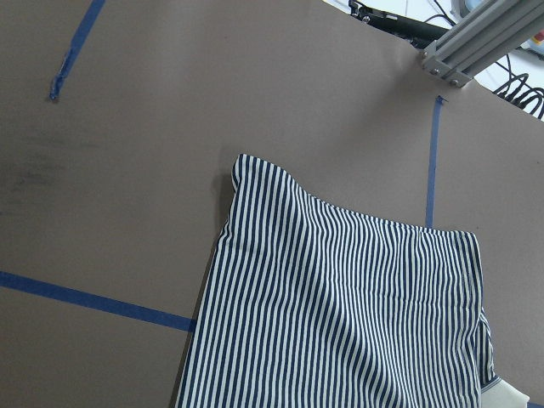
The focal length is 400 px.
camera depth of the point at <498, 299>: 18.1 inches.
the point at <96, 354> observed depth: 11.4 inches.
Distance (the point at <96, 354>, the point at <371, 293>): 9.9 inches.
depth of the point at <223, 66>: 15.9 inches.
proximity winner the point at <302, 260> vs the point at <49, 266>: The point at <49, 266>.
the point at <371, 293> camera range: 15.5 inches.
